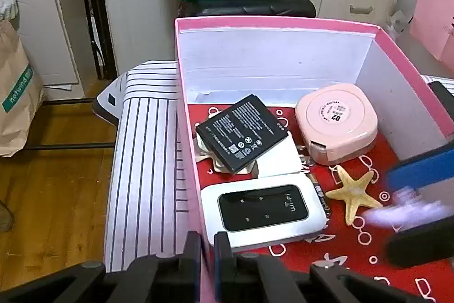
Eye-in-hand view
line length the tan dried starfish at pixel (355,191) to the pink rounded-square plastic case at pixel (336,123) - 6.5 cm
the tan dried starfish camera distance - 27.1 cm
distance from camera to the black screen - 25.9 cm
